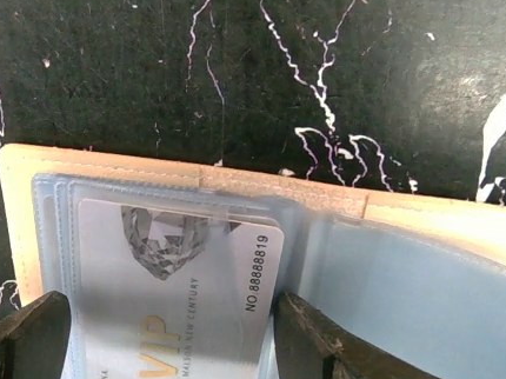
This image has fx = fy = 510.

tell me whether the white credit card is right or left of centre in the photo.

left

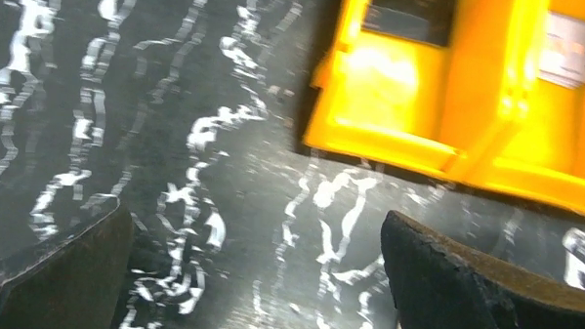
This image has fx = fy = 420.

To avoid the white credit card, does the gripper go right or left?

left

